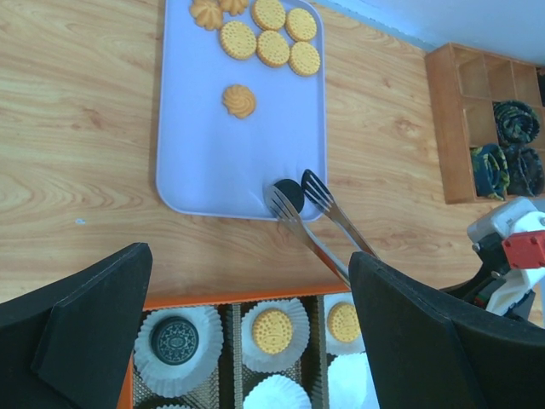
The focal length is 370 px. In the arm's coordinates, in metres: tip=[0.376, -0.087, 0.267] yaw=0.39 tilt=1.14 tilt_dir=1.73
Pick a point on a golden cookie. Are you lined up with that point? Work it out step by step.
Golden cookie: at (272, 323)
Spot straight below the gripper: (138, 272)
Error right in the picture ≈ 0.151 m
Error up in the picture ≈ -0.051 m
Picture right, in the arm's axes = (cos(yaw), sin(yaw)) = (cos(0.39), sin(0.39)) = (0.925, 0.380)
Picture up, in the arm's axes = (-sin(yaw), cos(yaw)) = (-0.380, 0.925)
Move = error right × picture right + error up × picture up = 0.151 × (0.925, 0.380) + (-0.051) × (-0.380, 0.925) = (0.159, 0.010) m
New position = tip + move = (0.376, -0.087) + (0.159, 0.010) = (0.535, -0.077) m
Distance to move = √(0.159² + 0.010²) = 0.159 m
Lined up (within 0.02 m)? 0.159 ≥ 0.02, so no
